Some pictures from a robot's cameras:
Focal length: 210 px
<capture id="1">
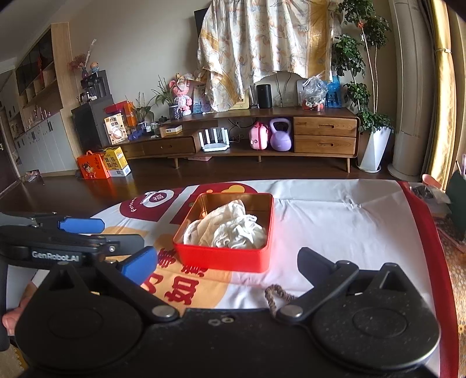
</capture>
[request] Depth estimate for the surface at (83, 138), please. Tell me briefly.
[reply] 2.18 m, roughly.
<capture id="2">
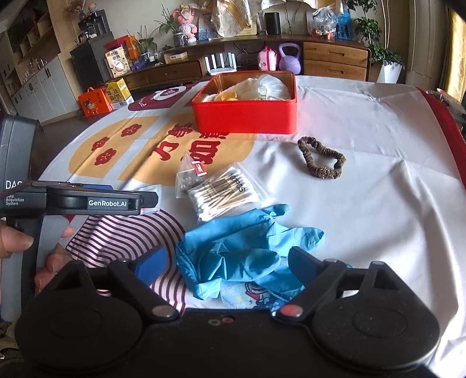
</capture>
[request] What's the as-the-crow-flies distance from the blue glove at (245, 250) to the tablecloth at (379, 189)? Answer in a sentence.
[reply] The distance is about 0.20 m.
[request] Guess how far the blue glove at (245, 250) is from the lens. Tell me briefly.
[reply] Approximately 0.18 m.
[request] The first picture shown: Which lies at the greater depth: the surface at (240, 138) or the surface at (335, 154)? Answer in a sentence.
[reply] The surface at (240, 138) is further.
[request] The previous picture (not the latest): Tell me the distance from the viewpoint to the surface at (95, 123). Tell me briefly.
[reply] Approximately 1.99 m.
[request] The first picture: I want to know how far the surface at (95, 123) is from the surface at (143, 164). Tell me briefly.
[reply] Close to 0.75 m.
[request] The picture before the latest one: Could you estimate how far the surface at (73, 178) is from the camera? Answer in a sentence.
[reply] The camera is 2.51 m from the surface at (73, 178).
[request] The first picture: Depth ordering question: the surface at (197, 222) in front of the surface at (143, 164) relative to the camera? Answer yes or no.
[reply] Yes.
